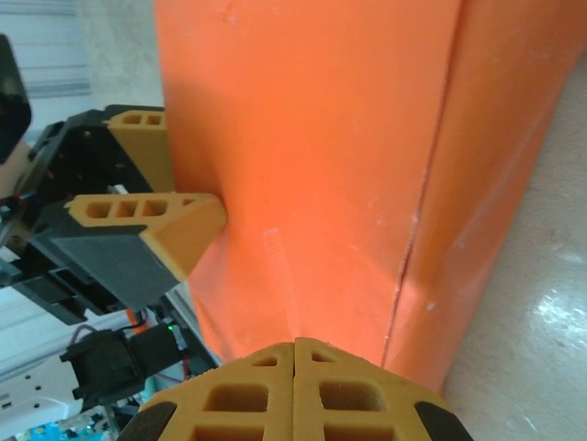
Prompt: Need depth of the point at (421, 85) from the camera.
A) 0.081 m
B) 0.018 m
C) 0.038 m
D) 0.009 m
Response: A

Prompt: Quick one: the point at (0, 245) or the point at (291, 214), which is farther out from the camera?
A) the point at (291, 214)
B) the point at (0, 245)
Response: B

Prompt: The point at (209, 366) is how far from the camera?
A) 0.498 m
B) 0.291 m
Response: A

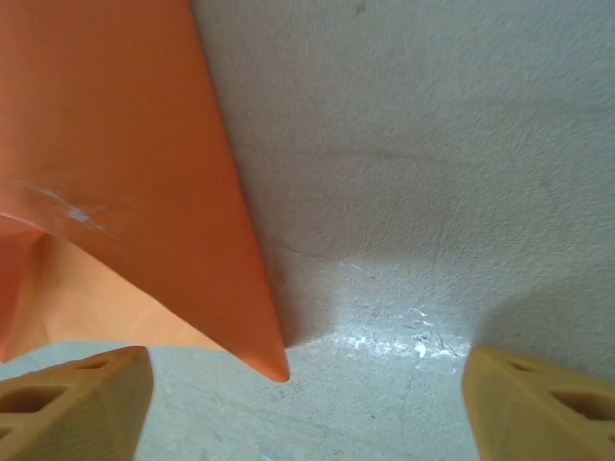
Prompt: Need depth of the point at (601, 213) from the camera.
A) 0.151 m
B) 0.585 m
C) 0.297 m
D) 0.077 m
Response: D

Prompt: Quick one: the point at (540, 207) or the point at (177, 336), which is farther out from the camera?
A) the point at (540, 207)
B) the point at (177, 336)
Response: B

Prompt: The point at (282, 395) is how far from the camera?
A) 0.491 m
B) 0.135 m
C) 0.071 m
D) 0.258 m
Response: B

